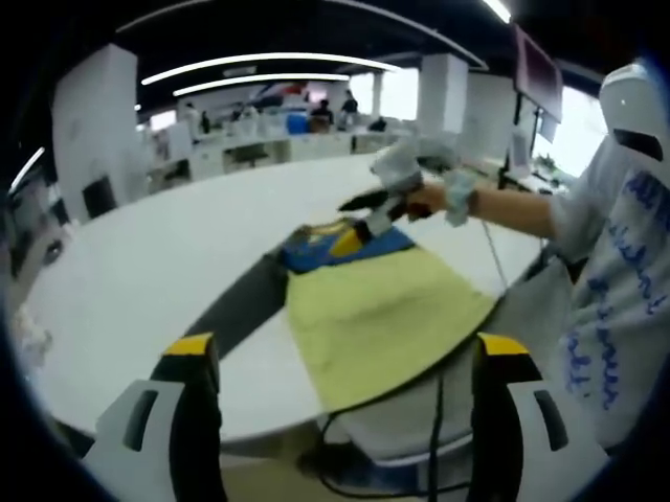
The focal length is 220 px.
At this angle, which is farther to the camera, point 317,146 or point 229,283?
point 317,146

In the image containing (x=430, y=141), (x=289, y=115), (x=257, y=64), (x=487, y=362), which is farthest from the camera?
(x=257, y=64)

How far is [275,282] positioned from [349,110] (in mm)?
5173

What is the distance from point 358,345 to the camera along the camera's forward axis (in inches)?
12.22

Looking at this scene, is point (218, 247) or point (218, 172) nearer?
point (218, 247)

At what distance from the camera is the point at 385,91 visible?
5.01 m

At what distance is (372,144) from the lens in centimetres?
257.5

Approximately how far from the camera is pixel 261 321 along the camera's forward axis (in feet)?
1.11

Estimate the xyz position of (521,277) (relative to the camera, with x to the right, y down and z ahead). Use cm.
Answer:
(46.6, 8.7, 44.1)

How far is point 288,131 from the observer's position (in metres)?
2.38

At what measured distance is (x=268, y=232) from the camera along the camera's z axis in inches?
22.41

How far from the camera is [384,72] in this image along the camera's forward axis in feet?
15.57

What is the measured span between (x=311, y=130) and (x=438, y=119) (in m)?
2.90

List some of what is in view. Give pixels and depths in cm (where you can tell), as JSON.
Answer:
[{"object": "yellow garment", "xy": [377, 319], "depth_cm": 35.4}, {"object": "white table", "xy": [136, 261]}, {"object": "black template", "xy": [239, 305], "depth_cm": 36.0}, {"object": "white printed shirt", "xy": [618, 272]}]

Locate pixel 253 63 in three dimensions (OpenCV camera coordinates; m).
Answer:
(-2.390, -4.807, 4.052)

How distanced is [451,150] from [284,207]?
3379 millimetres

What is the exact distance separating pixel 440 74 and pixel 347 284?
4.85 m

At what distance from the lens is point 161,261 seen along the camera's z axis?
0.44 metres
